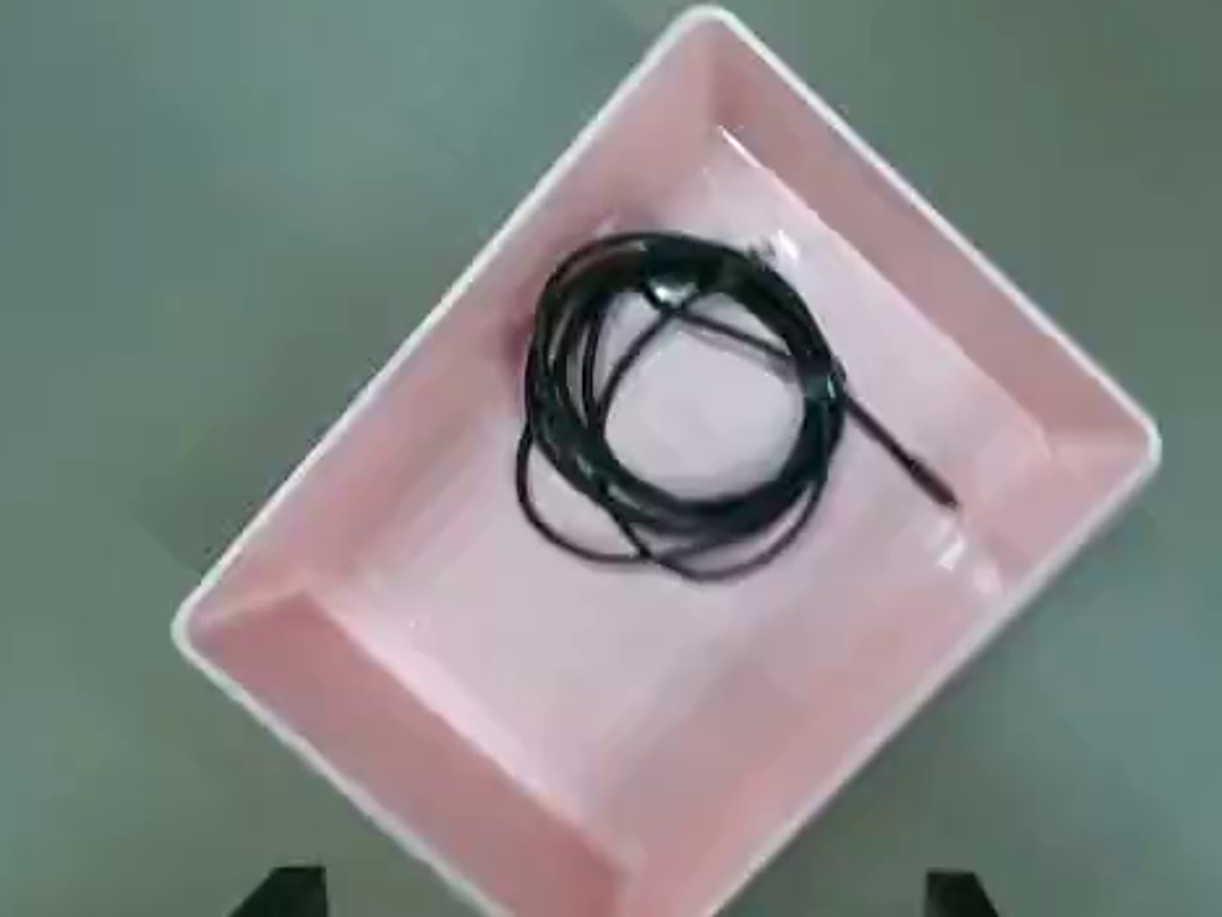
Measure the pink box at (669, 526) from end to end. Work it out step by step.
Actual size: about 32.1 cm
Edges: (397, 838), (940, 216)
Size in pixels = sqrt((940 - 397)^2 + (838 - 216)^2) = 826 px
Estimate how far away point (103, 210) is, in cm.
47.6
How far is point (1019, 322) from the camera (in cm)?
39.8
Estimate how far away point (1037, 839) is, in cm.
50.7
